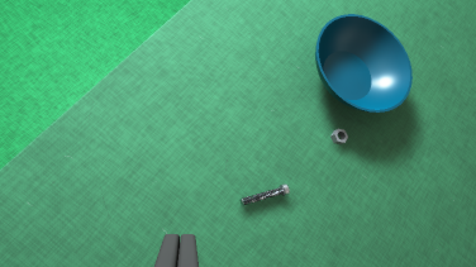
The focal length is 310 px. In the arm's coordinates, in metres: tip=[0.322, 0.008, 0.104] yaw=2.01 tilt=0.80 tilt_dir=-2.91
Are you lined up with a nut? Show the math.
Nut: pixel (342, 137)
Spot straight below the gripper: (156, 240)
Offset right in the picture ≈ 0.214 m
Offset up in the picture ≈ 0.122 m
Picture right, in the arm's axes = (cos(yaw), sin(yaw)) = (cos(2.01), sin(2.01)) = (-0.425, 0.905)
Picture up, in the arm's axes = (-sin(yaw), cos(yaw)) = (-0.905, -0.425)
Move = offset right × picture right + offset up × picture up = 0.214 × (-0.425, 0.905) + 0.122 × (-0.905, -0.425) = (-0.201, 0.142) m
New position = tip + move = (0.322, 0.008) + (-0.201, 0.142) = (0.121, 0.150) m
Distance to move = √((-0.201)² + 0.142²) = 0.246 m
Lined up (within 0.02 m)? 0.246 ≥ 0.02, so no
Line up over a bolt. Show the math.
Bolt: pixel (265, 195)
Spot straight below the gripper: (156, 240)
Offset right in the picture ≈ 0.110 m
Offset up in the picture ≈ 0.048 m
Picture right, in the arm's axes = (cos(yaw), sin(yaw)) = (cos(2.01), sin(2.01)) = (-0.425, 0.905)
Picture up, in the arm's axes = (-sin(yaw), cos(yaw)) = (-0.905, -0.425)
Move = offset right × picture right + offset up × picture up = 0.110 × (-0.425, 0.905) + 0.048 × (-0.905, -0.425) = (-0.090, 0.079) m
New position = tip + move = (0.322, 0.008) + (-0.090, 0.079) = (0.232, 0.087) m
Distance to move = √((-0.090)² + 0.079²) = 0.120 m
Already lined up (within 0.02 m)? 0.120 ≥ 0.02, so no
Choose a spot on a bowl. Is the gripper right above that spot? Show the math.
Bowl: pixel (362, 63)
Spot straight below the gripper: (156, 240)
Offset right in the picture ≈ 0.256 m
Offset up in the picture ≈ 0.227 m
Picture right, in the arm's axes = (cos(yaw), sin(yaw)) = (cos(2.01), sin(2.01)) = (-0.425, 0.905)
Picture up, in the arm's axes = (-sin(yaw), cos(yaw)) = (-0.905, -0.425)
Move = offset right × picture right + offset up × picture up = 0.256 × (-0.425, 0.905) + 0.227 × (-0.905, -0.425) = (-0.314, 0.135) m
New position = tip + move = (0.322, 0.008) + (-0.314, 0.135) = (0.008, 0.143) m
Distance to move = √((-0.314)² + 0.135²) = 0.342 m
Lined up (within 0.02 m)? 0.342 ≥ 0.02, so no
